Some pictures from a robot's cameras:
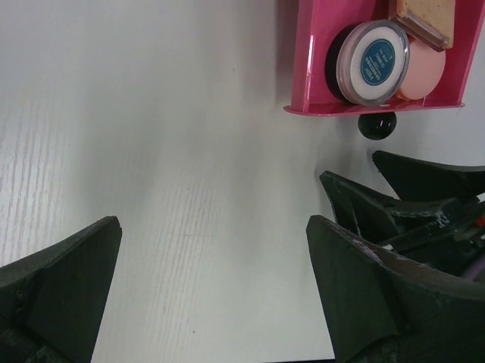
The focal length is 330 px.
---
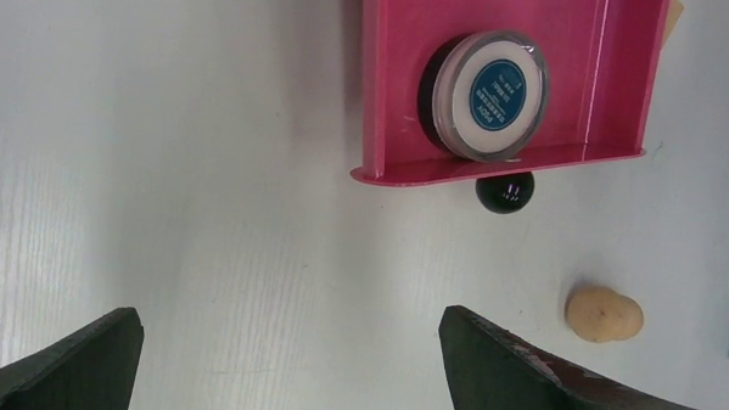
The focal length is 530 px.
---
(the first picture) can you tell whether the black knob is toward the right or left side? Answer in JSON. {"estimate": "right"}
